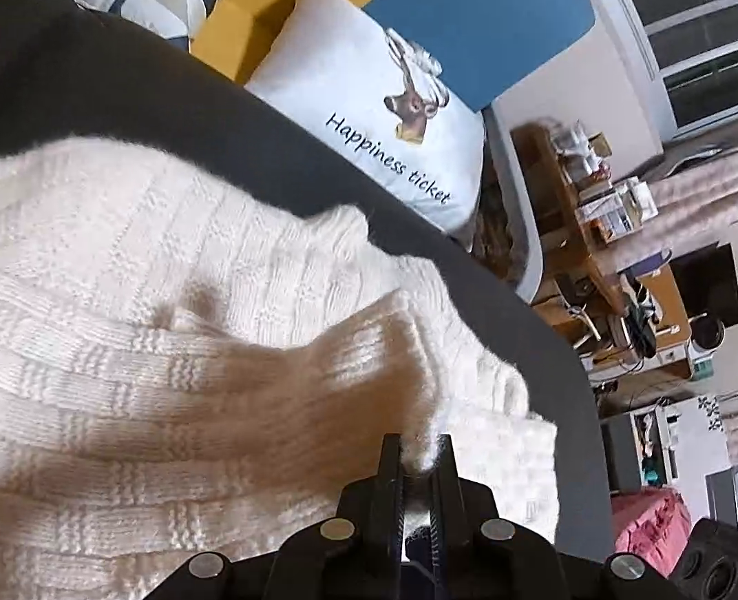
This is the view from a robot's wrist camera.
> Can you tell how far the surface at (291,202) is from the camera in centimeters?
I'd say 26.8 cm.
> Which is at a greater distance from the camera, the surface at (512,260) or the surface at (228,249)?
The surface at (512,260), by depth.
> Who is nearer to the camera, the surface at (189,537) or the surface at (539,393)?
That's the surface at (189,537).
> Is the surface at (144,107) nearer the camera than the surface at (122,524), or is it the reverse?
The surface at (122,524), it seems.
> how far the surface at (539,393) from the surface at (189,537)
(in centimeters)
Somewhere around 43.4 cm.
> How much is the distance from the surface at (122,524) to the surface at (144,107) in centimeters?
It's about 21.2 cm.
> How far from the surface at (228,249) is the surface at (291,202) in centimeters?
That's roughly 7.5 cm.
